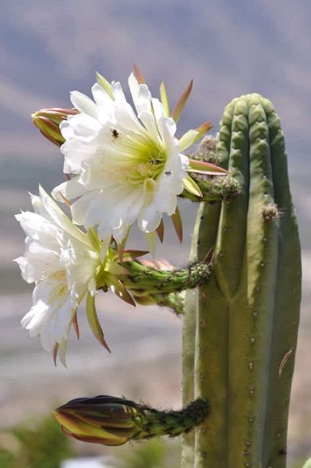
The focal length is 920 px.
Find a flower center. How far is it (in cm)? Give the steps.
Position in the image: (133, 158)
Endpoints: (102, 159), (165, 157)
Size in the image = sqrt((165 - 102)**2 + (159 - 157)**2) = 63 px
True size ~ 6.9 cm
Distance from the camera = focal length * true size / size in the image = 920 * 6.9 / 63 = 100.8 cm
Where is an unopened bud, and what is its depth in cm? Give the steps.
Position in the image: (125, 420)
Endpoints: (56, 419), (207, 415)
Size in the image = sqrt((207 - 56)**2 + (419 - 415)**2) = 151 px
True size ~ 16.6 cm
Distance from the camera = focal length * true size / size in the image = 920 * 16.6 / 151 = 101.1 cm
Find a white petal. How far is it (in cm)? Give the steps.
Position in the image: (61, 216)
Endpoints: (39, 187), (88, 245)
Size in the image = sqrt((88 - 39)**2 + (245 - 187)**2) = 76 px
True size ~ 8.2 cm
Distance from the camera = focal length * true size / size in the image = 920 * 8.2 / 76 = 99.3 cm
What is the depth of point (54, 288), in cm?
102.7
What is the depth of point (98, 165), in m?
0.98
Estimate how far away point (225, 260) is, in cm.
109.5
